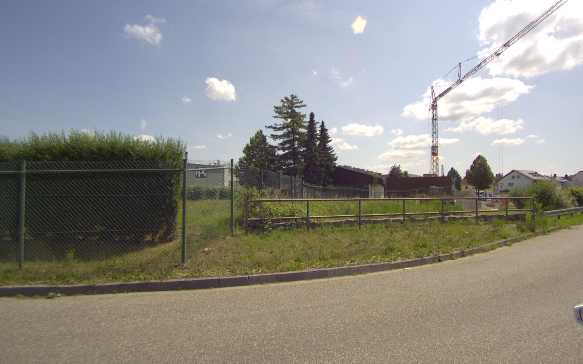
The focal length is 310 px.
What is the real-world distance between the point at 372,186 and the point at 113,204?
49.9 metres

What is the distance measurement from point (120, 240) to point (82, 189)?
1.50m

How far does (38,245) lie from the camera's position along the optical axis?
7076 millimetres

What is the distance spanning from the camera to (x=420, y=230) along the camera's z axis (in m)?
9.84

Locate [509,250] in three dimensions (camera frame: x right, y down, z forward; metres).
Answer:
(5.79, 1.75, 8.19)

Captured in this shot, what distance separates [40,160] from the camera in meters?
7.28

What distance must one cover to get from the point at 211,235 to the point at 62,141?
160 inches

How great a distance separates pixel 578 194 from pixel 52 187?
129ft

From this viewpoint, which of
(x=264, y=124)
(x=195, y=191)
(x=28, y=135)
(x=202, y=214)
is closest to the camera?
(x=28, y=135)

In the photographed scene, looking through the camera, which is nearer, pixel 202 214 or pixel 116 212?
pixel 116 212

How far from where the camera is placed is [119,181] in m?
7.45

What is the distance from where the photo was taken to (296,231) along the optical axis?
29.2ft

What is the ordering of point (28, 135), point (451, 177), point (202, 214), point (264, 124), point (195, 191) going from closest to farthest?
point (28, 135) < point (202, 214) < point (195, 191) < point (264, 124) < point (451, 177)

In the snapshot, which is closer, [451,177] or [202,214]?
[202,214]

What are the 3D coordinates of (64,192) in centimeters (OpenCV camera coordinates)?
(-551, 25, 745)

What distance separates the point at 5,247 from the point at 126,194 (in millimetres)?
2830

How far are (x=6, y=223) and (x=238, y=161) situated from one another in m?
46.2

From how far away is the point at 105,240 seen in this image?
7.51 meters

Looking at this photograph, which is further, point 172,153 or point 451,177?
point 451,177

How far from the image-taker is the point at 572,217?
17.9 m

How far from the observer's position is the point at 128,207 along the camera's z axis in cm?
759

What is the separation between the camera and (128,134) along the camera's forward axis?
7796 mm

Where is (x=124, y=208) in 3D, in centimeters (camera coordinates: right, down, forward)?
(-416, 63, 761)
